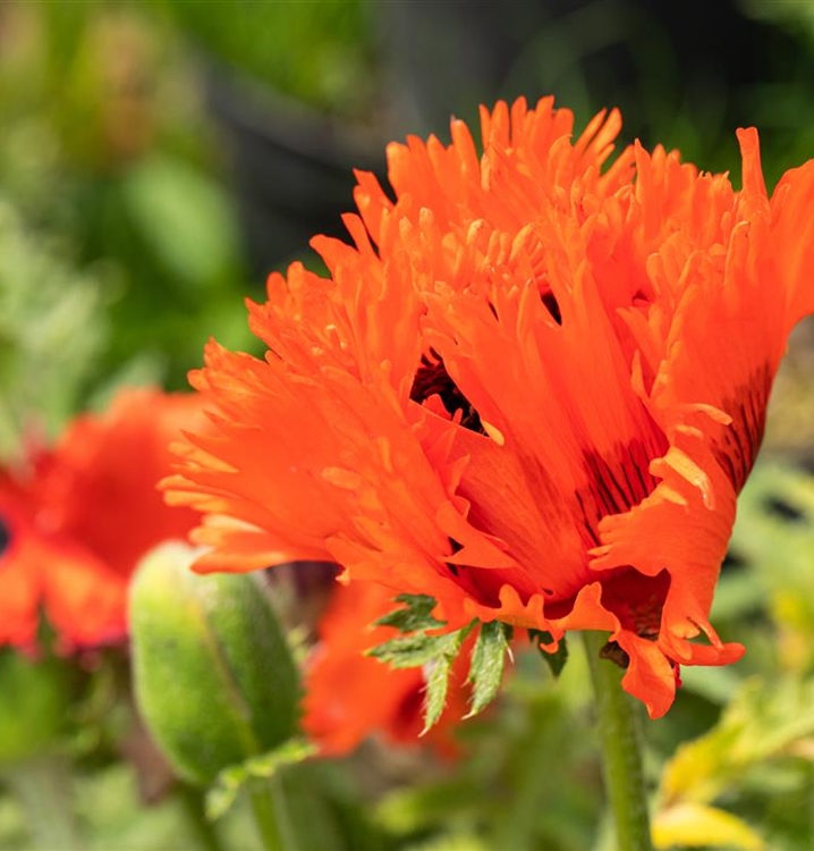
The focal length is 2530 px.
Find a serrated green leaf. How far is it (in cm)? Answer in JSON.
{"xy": [254, 771], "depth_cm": 39.4}
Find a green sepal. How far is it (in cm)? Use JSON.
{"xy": [208, 664], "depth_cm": 39.7}
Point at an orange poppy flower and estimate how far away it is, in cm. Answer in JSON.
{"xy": [369, 682], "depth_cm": 46.7}
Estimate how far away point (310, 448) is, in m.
0.340
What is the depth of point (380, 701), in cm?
46.7
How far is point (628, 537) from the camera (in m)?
0.326
